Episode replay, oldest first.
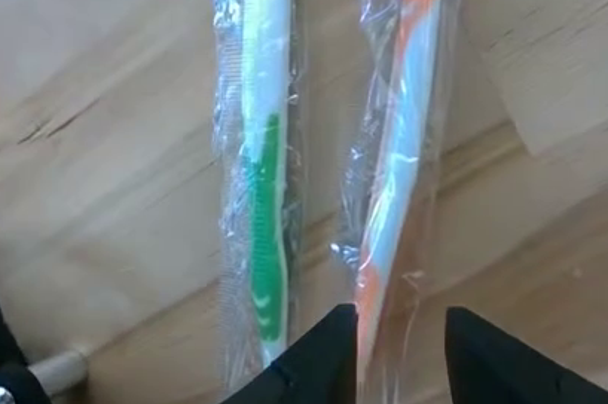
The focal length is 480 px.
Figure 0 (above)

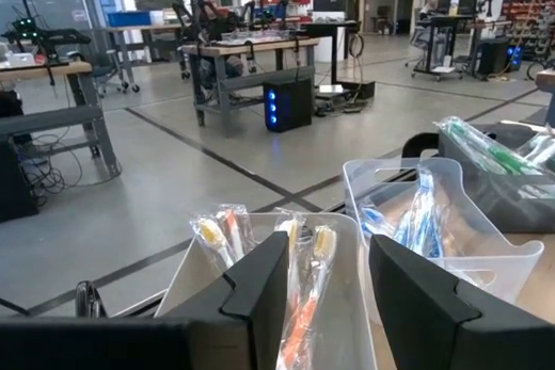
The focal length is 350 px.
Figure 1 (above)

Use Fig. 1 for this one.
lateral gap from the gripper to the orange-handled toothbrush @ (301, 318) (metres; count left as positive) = 0.009
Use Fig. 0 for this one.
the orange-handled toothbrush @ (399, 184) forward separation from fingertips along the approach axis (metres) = 0.027
